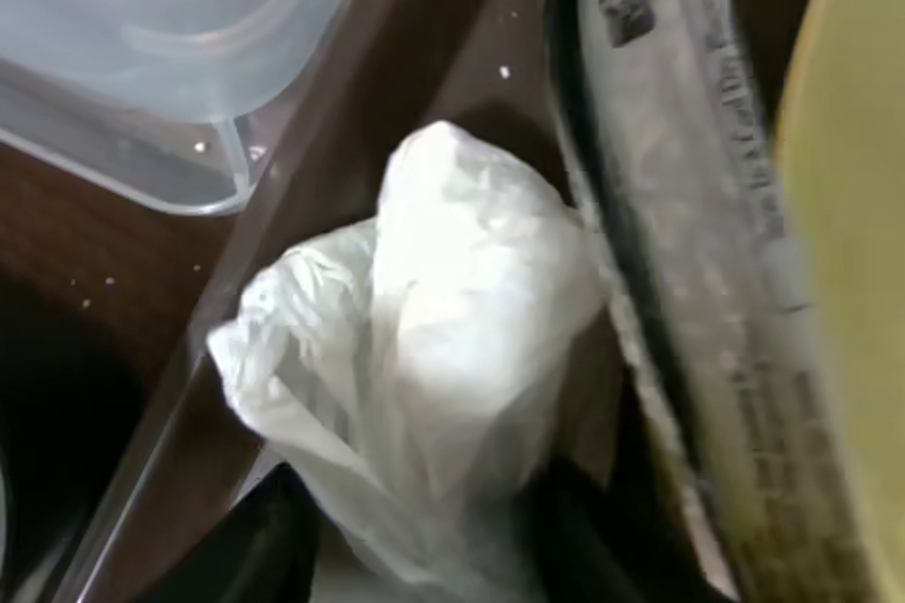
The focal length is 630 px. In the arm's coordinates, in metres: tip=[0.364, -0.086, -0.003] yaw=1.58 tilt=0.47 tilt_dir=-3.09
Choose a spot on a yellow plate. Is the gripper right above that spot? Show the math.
Yellow plate: at (904, 139)
Spot straight below the gripper: (412, 494)
Gap right in the picture ≈ 0.070 m
Gap up in the picture ≈ 0.053 m
Picture right, in the arm's axes = (cos(yaw), sin(yaw)) = (cos(1.58), sin(1.58)) = (-0.009, 1.000)
Picture up, in the arm's axes = (-sin(yaw), cos(yaw)) = (-1.000, -0.009)
Move = gap right · picture right + gap up · picture up = 0.070 · (-0.009, 1.000) + 0.053 · (-1.000, -0.009) = (-0.054, 0.070) m
New position = tip + move = (0.364, -0.086) + (-0.054, 0.070) = (0.310, -0.016) m
Distance to move = √((-0.054)² + 0.070²) = 0.088 m
Lined up (within 0.02 m)? 0.088 ≥ 0.02, so no
